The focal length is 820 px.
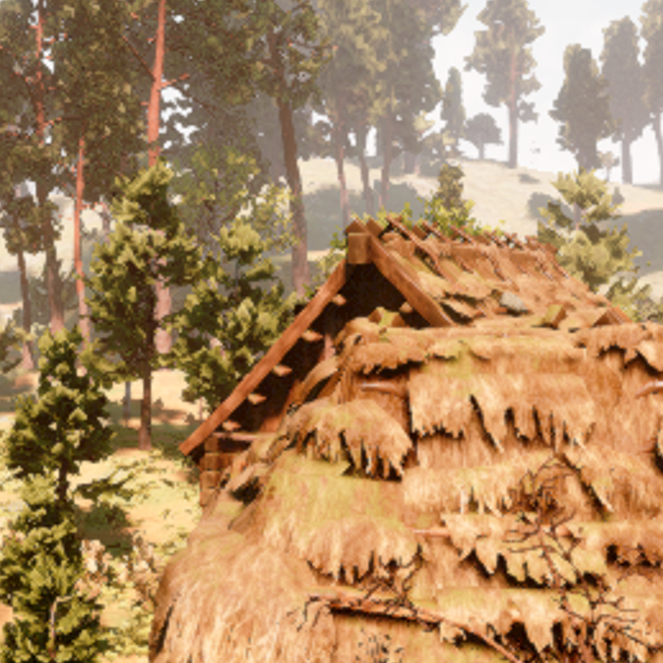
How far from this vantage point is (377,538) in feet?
24.4

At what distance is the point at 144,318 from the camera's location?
1287 inches

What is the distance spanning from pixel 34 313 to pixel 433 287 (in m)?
60.1

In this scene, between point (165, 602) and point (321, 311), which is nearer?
point (165, 602)

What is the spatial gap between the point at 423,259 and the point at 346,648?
35.9ft

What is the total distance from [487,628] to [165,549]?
17.3 meters

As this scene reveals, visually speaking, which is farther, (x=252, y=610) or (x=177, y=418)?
(x=177, y=418)

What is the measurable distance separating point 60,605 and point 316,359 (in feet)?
22.5

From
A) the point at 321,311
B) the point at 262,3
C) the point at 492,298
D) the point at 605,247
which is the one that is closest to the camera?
the point at 321,311

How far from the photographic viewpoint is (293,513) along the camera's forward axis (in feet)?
25.3

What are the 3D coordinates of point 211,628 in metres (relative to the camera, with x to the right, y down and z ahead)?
(-1.05, 2.42, 6.95)

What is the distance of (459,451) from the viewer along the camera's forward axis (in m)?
8.13

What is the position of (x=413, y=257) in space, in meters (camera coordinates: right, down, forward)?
(1.50, -1.55, 16.64)

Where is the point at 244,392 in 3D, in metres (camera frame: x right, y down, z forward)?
(-1.95, 1.24, 17.38)

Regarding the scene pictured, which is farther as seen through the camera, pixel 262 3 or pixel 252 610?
pixel 262 3

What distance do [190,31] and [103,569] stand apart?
47022mm

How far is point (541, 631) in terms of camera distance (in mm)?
7041

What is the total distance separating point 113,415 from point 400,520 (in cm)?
3677

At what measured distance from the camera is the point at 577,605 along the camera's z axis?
714cm

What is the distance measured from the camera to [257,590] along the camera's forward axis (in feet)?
23.3

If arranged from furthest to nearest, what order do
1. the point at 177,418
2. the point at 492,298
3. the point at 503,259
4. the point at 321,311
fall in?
the point at 177,418 > the point at 503,259 > the point at 492,298 > the point at 321,311

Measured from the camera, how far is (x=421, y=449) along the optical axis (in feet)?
26.7

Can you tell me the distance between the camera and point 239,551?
24.5 feet
